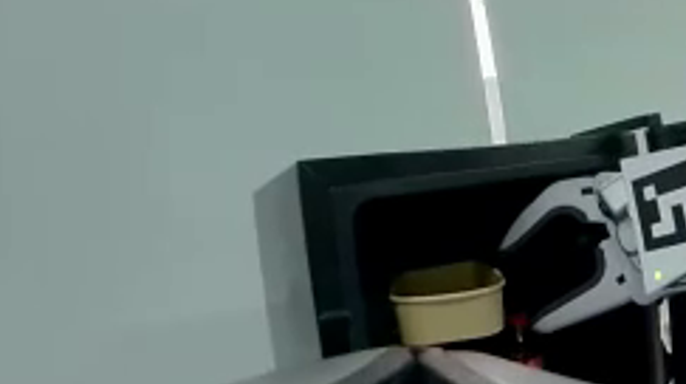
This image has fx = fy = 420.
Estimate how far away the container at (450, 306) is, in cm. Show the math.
Physical size ~ 9.9 cm
Edge pixels: (395, 314), (501, 296)
Size in the image = sqrt((501 - 395)**2 + (314 - 296)**2) = 108 px
Distance from the camera = focal length * physical size / size in the image = 420 * 9.9 / 108 = 38.5 cm
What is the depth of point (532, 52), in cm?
120.4
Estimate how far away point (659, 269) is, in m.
0.25
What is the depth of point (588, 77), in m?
1.29
